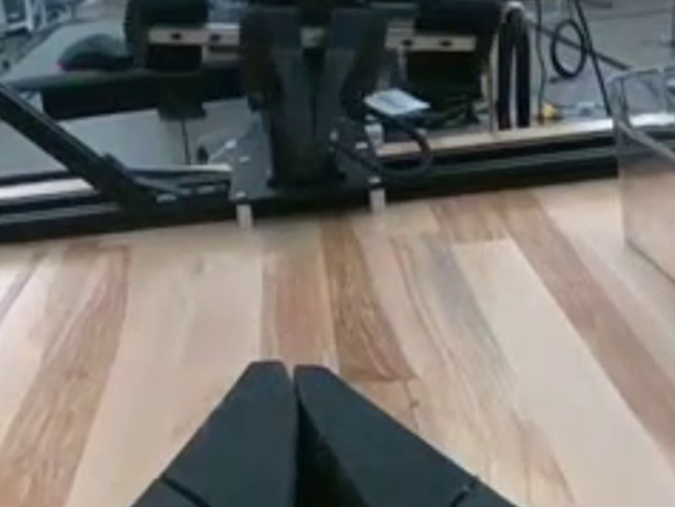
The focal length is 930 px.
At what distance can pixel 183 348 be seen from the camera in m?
0.547

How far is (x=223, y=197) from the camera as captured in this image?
2.491 feet

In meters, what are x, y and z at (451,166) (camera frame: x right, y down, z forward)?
(0.092, -0.073, 0.796)

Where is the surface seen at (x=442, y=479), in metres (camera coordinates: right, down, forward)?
(0.008, 0.018, 0.077)

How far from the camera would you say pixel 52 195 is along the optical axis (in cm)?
79.8

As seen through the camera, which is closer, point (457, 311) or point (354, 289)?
point (457, 311)

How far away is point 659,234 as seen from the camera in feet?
1.959

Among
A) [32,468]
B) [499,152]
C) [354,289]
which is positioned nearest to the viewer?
[32,468]

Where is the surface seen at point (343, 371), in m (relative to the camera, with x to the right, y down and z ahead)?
(0.001, 0.064, 0.511)

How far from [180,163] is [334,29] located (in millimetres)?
583

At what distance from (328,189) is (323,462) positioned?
675 millimetres

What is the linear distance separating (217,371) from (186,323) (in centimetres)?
7.1

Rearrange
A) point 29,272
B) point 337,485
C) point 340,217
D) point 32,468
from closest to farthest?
point 337,485 < point 32,468 < point 29,272 < point 340,217

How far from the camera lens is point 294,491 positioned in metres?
0.081

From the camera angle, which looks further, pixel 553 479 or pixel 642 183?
pixel 642 183

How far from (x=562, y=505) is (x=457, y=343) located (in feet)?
0.490

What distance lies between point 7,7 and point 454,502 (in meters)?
5.138

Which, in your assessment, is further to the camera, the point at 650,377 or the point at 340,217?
the point at 340,217

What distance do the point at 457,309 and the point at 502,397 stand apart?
107mm

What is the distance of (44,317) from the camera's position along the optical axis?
60.8cm

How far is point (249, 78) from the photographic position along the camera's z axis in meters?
0.482

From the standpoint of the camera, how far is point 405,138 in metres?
0.849

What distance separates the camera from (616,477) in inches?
16.03
